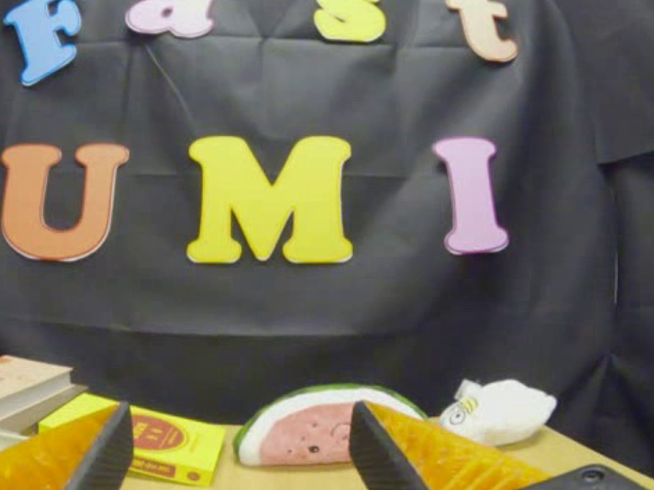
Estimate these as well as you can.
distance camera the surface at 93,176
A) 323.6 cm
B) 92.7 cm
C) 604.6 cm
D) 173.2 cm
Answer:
B
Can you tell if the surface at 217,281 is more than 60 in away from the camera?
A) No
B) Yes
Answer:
A
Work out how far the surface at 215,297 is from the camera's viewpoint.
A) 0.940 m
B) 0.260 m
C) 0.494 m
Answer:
A
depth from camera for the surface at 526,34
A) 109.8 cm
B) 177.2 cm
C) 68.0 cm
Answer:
A
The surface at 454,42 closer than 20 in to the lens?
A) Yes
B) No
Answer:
B
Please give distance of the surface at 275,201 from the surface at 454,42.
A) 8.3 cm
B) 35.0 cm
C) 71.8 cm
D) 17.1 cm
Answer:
C
